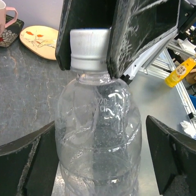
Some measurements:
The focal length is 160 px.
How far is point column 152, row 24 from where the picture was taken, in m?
Around 0.121 m.

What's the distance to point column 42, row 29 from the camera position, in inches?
Its depth is about 26.9 in.

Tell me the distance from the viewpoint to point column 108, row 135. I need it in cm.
That's 9.6 cm.

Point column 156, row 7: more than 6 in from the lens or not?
No

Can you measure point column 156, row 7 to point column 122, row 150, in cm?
10.8 cm

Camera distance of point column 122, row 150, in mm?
Somewhere near 101 mm.

